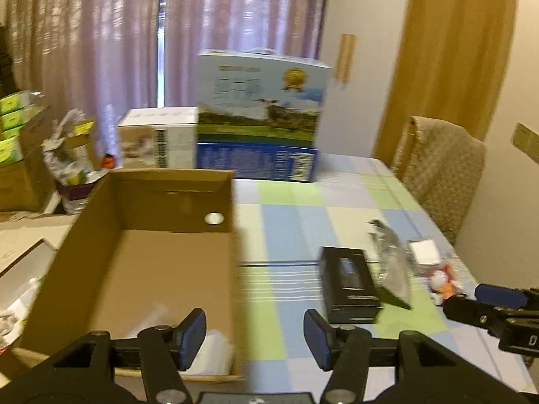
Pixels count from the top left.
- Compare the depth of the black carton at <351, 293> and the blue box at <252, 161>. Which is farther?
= blue box
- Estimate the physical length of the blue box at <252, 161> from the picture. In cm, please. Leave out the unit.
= 28.0
